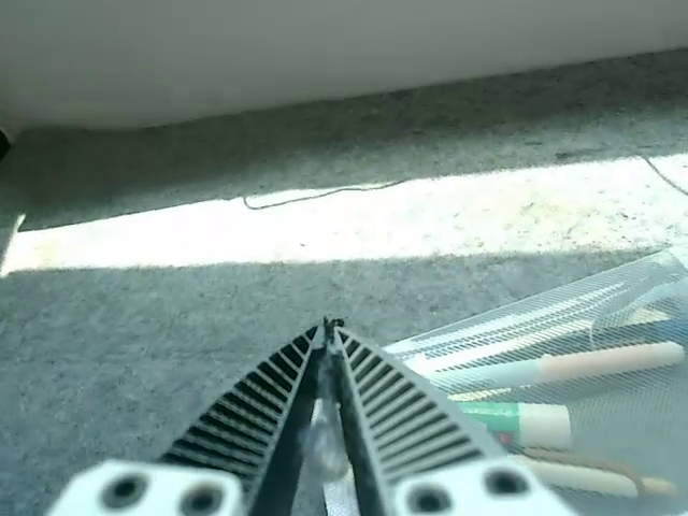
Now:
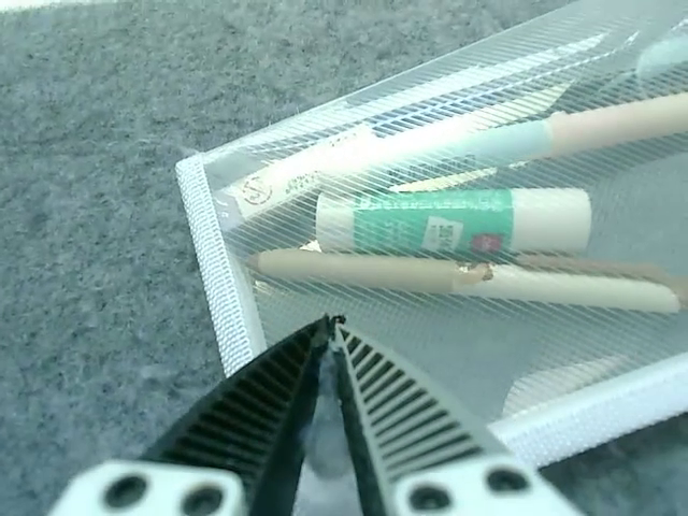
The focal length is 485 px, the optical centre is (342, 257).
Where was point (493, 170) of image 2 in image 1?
[508, 389]
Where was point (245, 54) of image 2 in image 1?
[343, 302]
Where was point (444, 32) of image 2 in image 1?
[473, 296]
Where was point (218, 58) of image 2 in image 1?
[325, 304]
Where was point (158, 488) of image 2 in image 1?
on the gripper
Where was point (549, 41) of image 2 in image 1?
[543, 304]
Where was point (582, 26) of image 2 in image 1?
[565, 297]
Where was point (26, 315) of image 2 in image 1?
hidden
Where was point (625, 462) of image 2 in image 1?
out of view
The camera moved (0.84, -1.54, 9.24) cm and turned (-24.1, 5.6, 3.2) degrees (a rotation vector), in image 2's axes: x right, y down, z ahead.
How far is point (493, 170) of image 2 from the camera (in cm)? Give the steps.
In image 1: (508, 389)
Lens distortion: small
With the camera's turn undone = (508, 389) rotated by (24.1, -5.6, -3.2) degrees = (454, 173)
Shift in x = 454 - 493 = -39 px
Pixels from centre = 454 - 342 = 112 px
Depth = (focal length · move right - pixels from centre · move ahead) / shift = (485 · 0.84 - 112 · 9.24) / (-39) = (407.4 - 1034.88) / (-39) = -627.48 / (-39) = 16.1 cm
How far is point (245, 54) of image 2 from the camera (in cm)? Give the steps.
In image 1: (343, 302)
Lens distortion: small
With the camera's turn undone = (343, 302) rotated by (24.1, -5.6, -3.2) degrees = (290, 93)
Shift in x = 290 - 245 = 45 px
Pixels from centre = 290 - 342 = -52 px
Depth = (focal length · move right - pixels from centre · move ahead) / shift = (485 · 0.84 - (-52) · 9.24) / 45 = (407.4 - (-480.48)) / 45 = 887.88 / 45 = 19.7 cm
